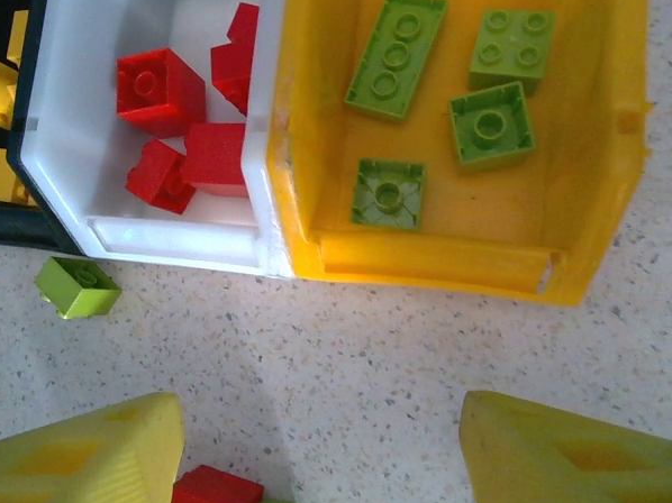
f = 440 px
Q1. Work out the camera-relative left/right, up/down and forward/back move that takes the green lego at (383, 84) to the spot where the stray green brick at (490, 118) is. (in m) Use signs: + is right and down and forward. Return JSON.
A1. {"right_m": 0.044, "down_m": 0.025, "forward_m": -0.025}

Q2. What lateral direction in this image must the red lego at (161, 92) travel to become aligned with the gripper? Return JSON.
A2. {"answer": "right"}

